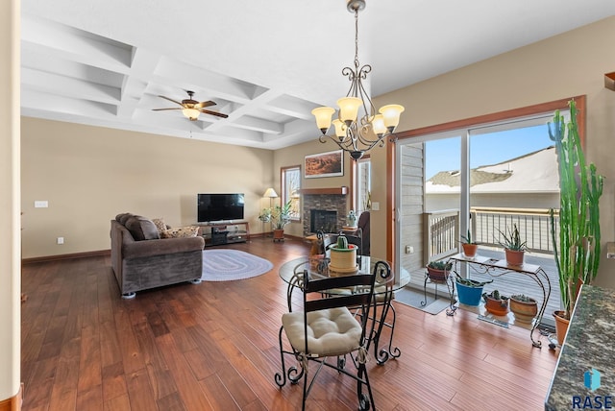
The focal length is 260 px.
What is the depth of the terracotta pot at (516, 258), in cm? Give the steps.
Edges: (505, 257), (524, 257)
Real span ≈ 17.9 cm
Apparent span = 524 - 505 = 19 px
Depth = focal length * real span / apparent span = 260 * 17.9 / 19 = 244.9 cm
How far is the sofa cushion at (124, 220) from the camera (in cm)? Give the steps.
Edges: (115, 220), (136, 215)
Real span ≈ 33.6 cm
Apparent span = sqrt((136 - 115)^2 + (220 - 215)^2) = 22 px
Depth = focal length * real span / apparent span = 260 * 33.6 / 22 = 397.1 cm
